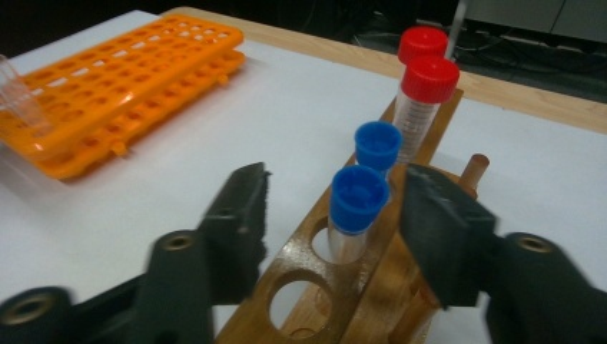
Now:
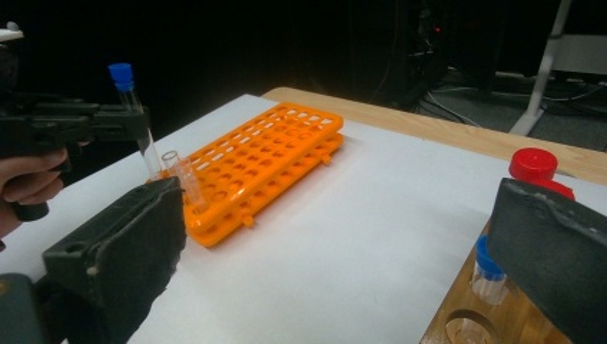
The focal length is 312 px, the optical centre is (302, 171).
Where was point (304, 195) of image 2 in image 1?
[194, 120]
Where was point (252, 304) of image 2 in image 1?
[117, 242]
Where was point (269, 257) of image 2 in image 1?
[145, 188]
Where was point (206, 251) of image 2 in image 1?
[62, 185]
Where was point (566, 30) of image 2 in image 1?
out of view
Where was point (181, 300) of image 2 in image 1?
[20, 245]
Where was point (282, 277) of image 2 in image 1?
[158, 209]
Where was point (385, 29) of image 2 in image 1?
out of view
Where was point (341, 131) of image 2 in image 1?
[242, 49]
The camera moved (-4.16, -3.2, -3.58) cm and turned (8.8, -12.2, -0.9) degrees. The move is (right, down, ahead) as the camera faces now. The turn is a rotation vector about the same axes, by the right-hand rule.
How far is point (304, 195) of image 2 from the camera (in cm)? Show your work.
Match in image 1: (194, 120)
Lens distortion: small
Corrected for the turn = (194, 120) rotated by (-8.8, 12.2, 0.9) degrees = (266, 169)
Shift in x = 266 - 304 = -38 px
Pixels from centre = 266 - 302 = -36 px
Depth = (focal length * move right - pixels from centre * move ahead) / shift = (312 * (-4.16) - (-36) * (-3.58)) / (-38) = (-1297.92 - 128.88) / (-38) = -1426.8 / (-38) = 37.5 cm
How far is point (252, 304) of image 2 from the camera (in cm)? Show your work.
Match in image 1: (117, 242)
Lens distortion: small
Corrected for the turn = (117, 242) rotated by (-8.8, 12.2, 0.9) degrees = (191, 283)
Shift in x = 191 - 252 = -61 px
Pixels from centre = 191 - 302 = -111 px
Depth = (focal length * move right - pixels from centre * move ahead) / shift = (312 * (-4.16) - (-111) * (-3.58)) / (-61) = (-1297.92 - 397.38) / (-61) = -1695.3 / (-61) = 27.8 cm
